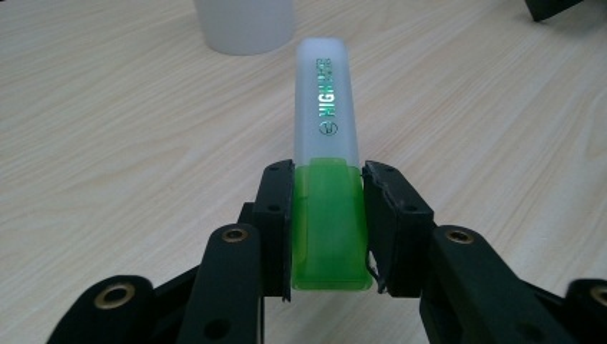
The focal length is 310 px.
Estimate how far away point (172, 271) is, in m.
0.142
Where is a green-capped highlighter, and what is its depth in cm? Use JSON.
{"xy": [329, 225], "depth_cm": 8.9}
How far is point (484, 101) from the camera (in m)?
0.214
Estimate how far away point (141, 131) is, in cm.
20.4
